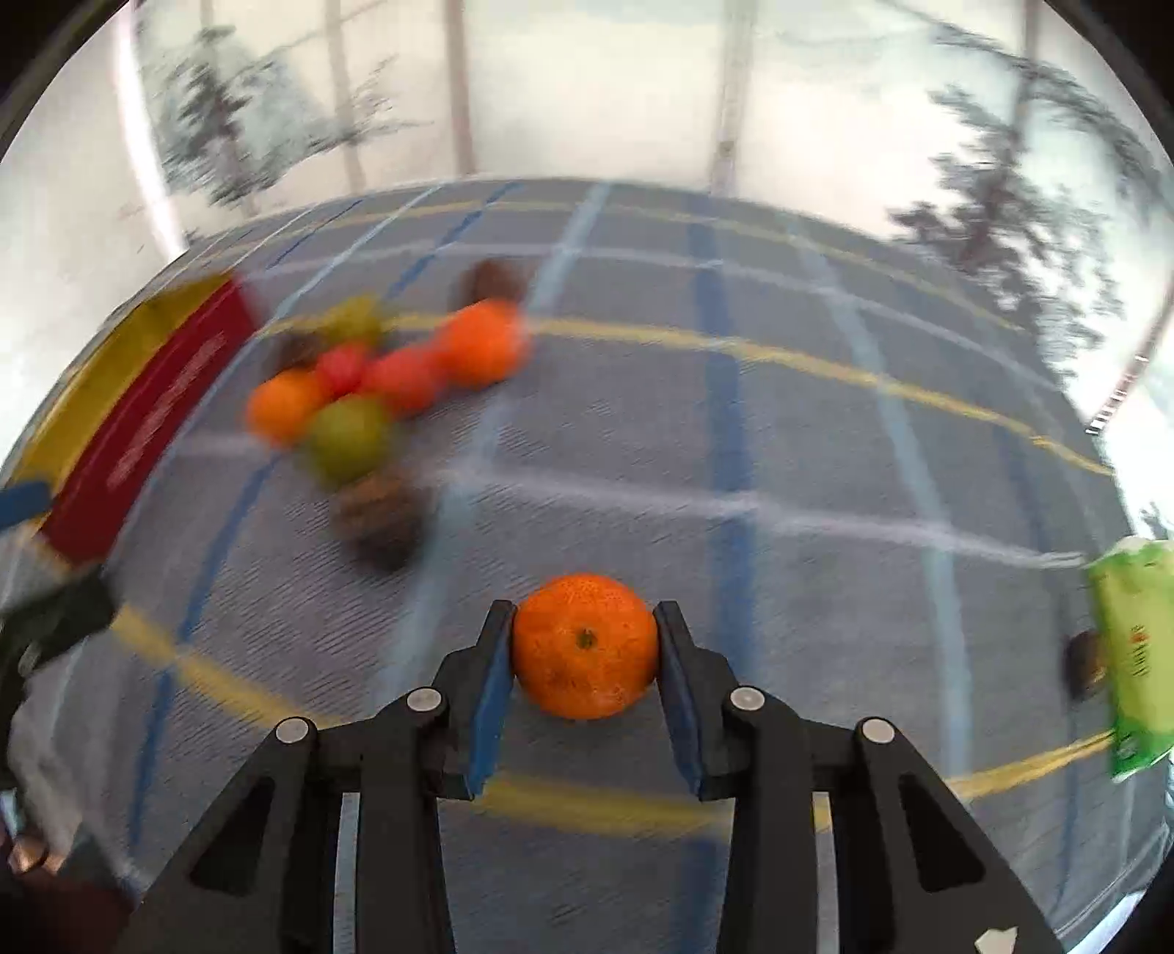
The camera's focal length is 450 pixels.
In a mirror-image copy of the picture, is the green fruit at (x=348, y=442) farther left than the orange fruit at (x=585, y=650)? No.
To stretch a string straight from the camera to one object, which needs the shorter string, the green fruit at (x=348, y=442) or the orange fruit at (x=585, y=650)? The orange fruit.
Pulling a string tight with the orange fruit at (x=585, y=650) as the anchor and the green fruit at (x=348, y=442) as the far end, which way does it stretch in the image, left or right? Left.
In a coordinate system for this image where y increases upward, would the orange fruit at (x=585, y=650) get a higher y value than the green fruit at (x=348, y=442)? No.
